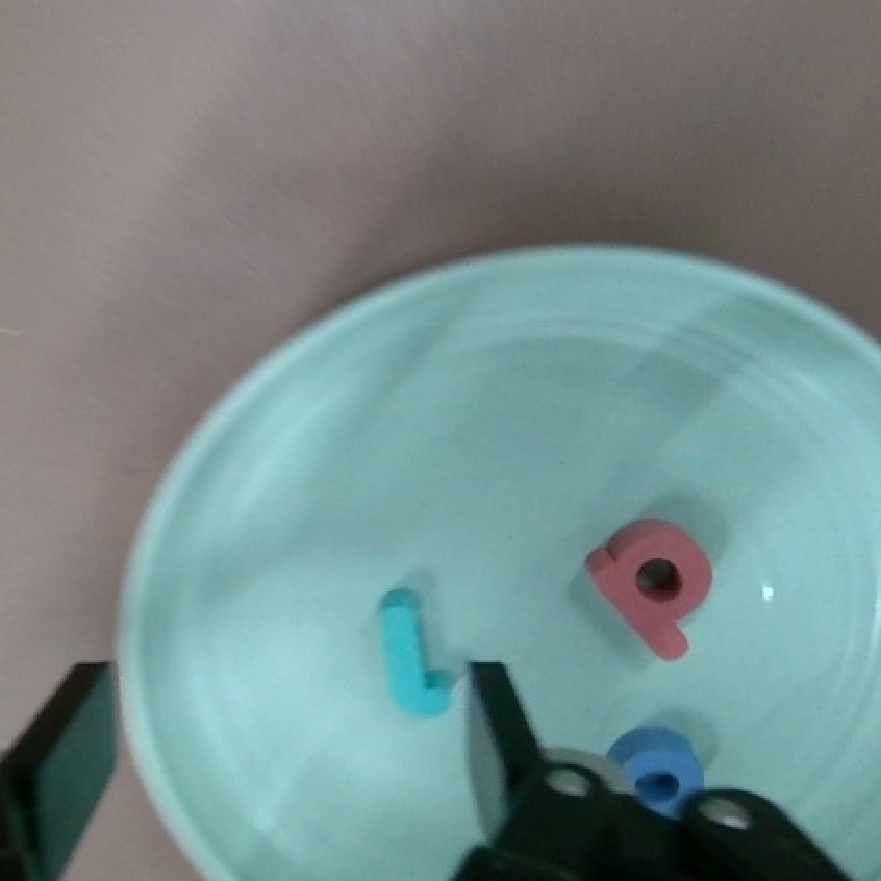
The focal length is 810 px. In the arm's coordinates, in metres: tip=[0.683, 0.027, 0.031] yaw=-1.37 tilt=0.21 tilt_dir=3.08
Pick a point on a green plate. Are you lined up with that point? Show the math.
Green plate: pixel (544, 400)
Going straight down, the gripper lands at: (306, 607)
Error right in the picture: about 0.055 m
Error up in the picture: about 0.051 m
Picture right, in the arm's axes = (cos(yaw), sin(yaw)) = (cos(-1.37), sin(-1.37)) = (0.199, -0.980)
Picture up, in the arm's axes = (-sin(yaw), cos(yaw)) = (0.980, 0.199)
Move = error right * picture right + error up * picture up = 0.055 * (0.199, -0.980) + 0.051 * (0.980, 0.199) = (0.061, -0.044) m
Target = tip + move = (0.683, 0.027) + (0.061, -0.044) = (0.744, -0.017) m
Distance to move = sqrt(0.061^2 + (-0.044)^2) = 0.075 m
Lined up (within 0.02 m)? 0.075 >= 0.02, so no
